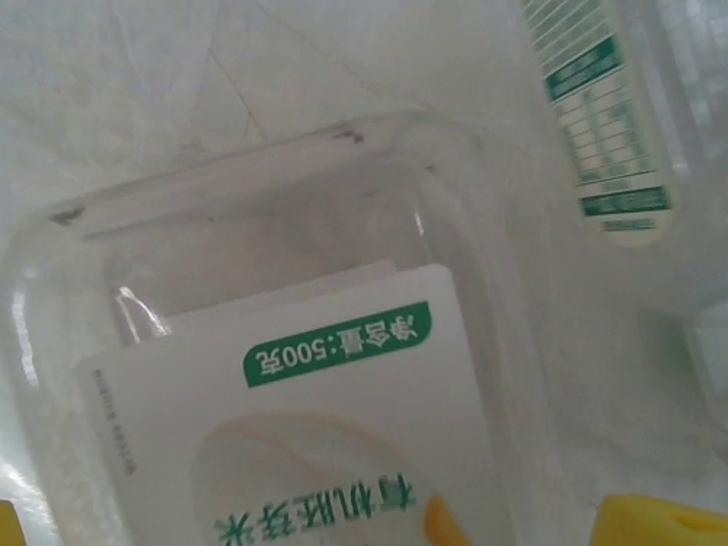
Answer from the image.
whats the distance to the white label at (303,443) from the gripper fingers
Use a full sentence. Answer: The straight-line distance between the gripper tips and the white label at (303,443) is 0.014 m.
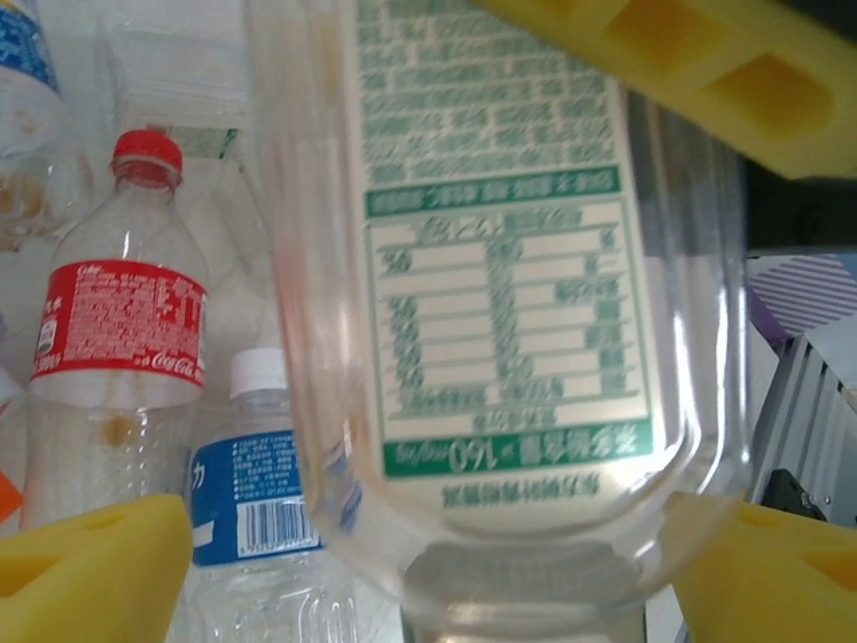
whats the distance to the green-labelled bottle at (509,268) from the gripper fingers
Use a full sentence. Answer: The straight-line distance between the gripper tips and the green-labelled bottle at (509,268) is 0.055 m.
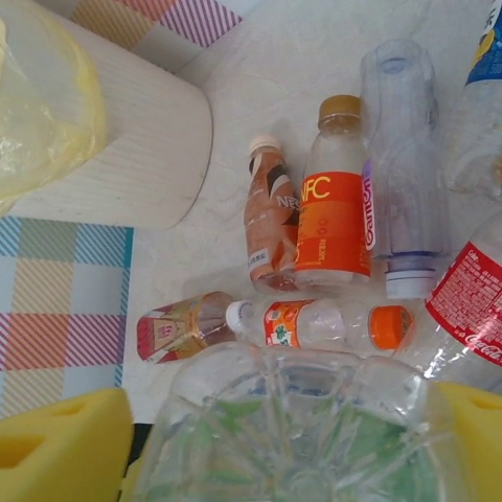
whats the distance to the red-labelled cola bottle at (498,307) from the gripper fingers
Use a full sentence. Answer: The straight-line distance between the gripper tips and the red-labelled cola bottle at (498,307) is 0.164 m.
